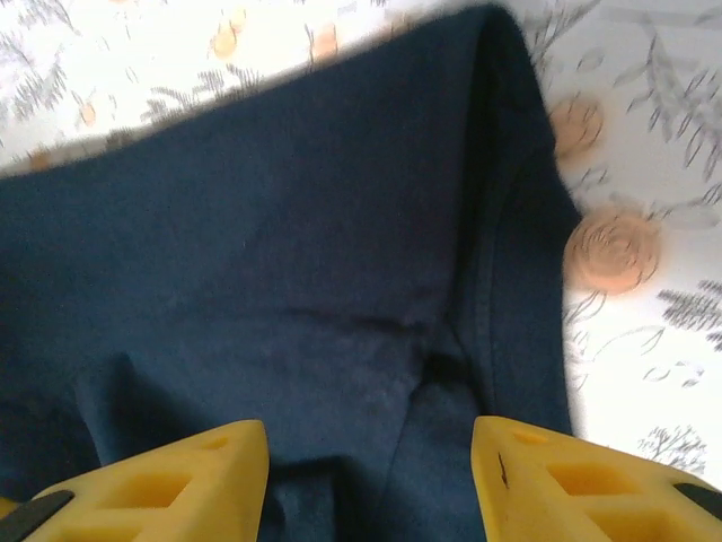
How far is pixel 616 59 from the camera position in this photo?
12.8 centimetres

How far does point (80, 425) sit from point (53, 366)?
3.4 cm

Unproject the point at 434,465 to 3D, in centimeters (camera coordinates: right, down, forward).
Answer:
(2.5, 6.8, 15.4)

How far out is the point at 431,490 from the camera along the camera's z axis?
156 millimetres

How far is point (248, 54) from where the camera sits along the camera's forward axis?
178 millimetres

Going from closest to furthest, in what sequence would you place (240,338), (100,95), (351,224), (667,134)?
(667,134)
(351,224)
(240,338)
(100,95)

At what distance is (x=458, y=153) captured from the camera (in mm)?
144

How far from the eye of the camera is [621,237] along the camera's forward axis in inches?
5.23

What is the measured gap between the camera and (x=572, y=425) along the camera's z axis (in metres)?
0.143

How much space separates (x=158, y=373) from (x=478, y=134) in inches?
6.66

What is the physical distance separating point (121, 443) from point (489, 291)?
0.170m

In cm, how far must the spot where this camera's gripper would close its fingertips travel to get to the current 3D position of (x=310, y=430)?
8.4

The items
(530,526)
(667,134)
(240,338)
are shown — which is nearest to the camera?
(530,526)

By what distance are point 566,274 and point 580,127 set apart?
1.80 inches

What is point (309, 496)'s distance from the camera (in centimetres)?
16.5

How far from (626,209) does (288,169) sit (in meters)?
0.113

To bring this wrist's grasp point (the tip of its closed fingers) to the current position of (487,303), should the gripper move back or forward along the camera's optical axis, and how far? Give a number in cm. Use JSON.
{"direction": "forward", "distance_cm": 5.4}

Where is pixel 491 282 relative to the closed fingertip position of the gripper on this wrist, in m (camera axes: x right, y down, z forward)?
(0.041, -0.032, 0.053)

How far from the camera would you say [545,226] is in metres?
0.139

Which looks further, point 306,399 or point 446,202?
point 306,399

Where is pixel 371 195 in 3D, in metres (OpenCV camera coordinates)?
(0.003, -0.026, 0.154)

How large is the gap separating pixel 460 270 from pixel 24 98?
0.251 meters

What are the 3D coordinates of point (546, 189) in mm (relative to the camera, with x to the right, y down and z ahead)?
(57, -26, 138)

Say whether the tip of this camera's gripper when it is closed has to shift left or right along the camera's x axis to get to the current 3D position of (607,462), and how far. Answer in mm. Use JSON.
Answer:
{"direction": "right", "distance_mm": 38}

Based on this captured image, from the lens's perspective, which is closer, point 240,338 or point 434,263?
point 434,263

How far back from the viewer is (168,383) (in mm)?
197
